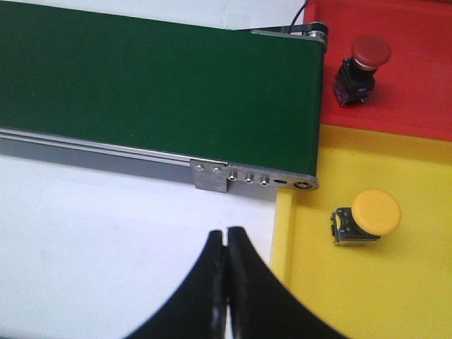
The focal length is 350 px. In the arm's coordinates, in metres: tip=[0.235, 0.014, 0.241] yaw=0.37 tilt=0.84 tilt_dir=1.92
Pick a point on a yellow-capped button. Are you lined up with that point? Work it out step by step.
Yellow-capped button: pixel (376, 211)
Going straight down, the gripper lands at: (229, 312)
Gap right in the picture ~ 0.117 m
Gap up in the picture ~ 0.064 m
Picture right, in the arm's axes = (cos(yaw), sin(yaw)) = (cos(0.37), sin(0.37)) = (0.932, 0.362)
Picture up, in the arm's axes = (-sin(yaw), cos(yaw)) = (-0.362, 0.932)
Move = gap right * picture right + gap up * picture up = 0.117 * (0.932, 0.362) + 0.064 * (-0.362, 0.932) = (0.086, 0.102) m
Goal = tip + move = (0.235, 0.014) + (0.086, 0.102) = (0.321, 0.116) m
Length of the move = sqrt(0.086**2 + 0.102**2) = 0.133 m
Lined up (within 0.02 m)? 0.133 >= 0.02, so no
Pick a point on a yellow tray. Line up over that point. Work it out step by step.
Yellow tray: pixel (386, 289)
Going straight down, the gripper lands at: (229, 312)
Gap right in the picture ~ 0.146 m
Gap up in the picture ~ 0.017 m
Picture right, in the arm's axes = (cos(yaw), sin(yaw)) = (cos(0.37), sin(0.37)) = (0.932, 0.362)
Picture up, in the arm's axes = (-sin(yaw), cos(yaw)) = (-0.362, 0.932)
Move = gap right * picture right + gap up * picture up = 0.146 * (0.932, 0.362) + 0.017 * (-0.362, 0.932) = (0.130, 0.069) m
Goal = tip + move = (0.235, 0.014) + (0.130, 0.069) = (0.365, 0.083) m
Length of the move = sqrt(0.130**2 + 0.069**2) = 0.147 m
Lined up already (within 0.02 m)? 0.147 >= 0.02, so no
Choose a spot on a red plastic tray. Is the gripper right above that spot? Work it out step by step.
Red plastic tray: pixel (410, 100)
Going straight down, the gripper lands at: (229, 312)
Gap right in the picture ~ 0.217 m
Gap up in the picture ~ 0.223 m
Picture right, in the arm's axes = (cos(yaw), sin(yaw)) = (cos(0.37), sin(0.37)) = (0.932, 0.362)
Picture up, in the arm's axes = (-sin(yaw), cos(yaw)) = (-0.362, 0.932)
Move = gap right * picture right + gap up * picture up = 0.217 * (0.932, 0.362) + 0.223 * (-0.362, 0.932) = (0.122, 0.286) m
Goal = tip + move = (0.235, 0.014) + (0.122, 0.286) = (0.357, 0.300) m
Length of the move = sqrt(0.122**2 + 0.286**2) = 0.311 m
Lined up (within 0.02 m)? 0.311 >= 0.02, so no
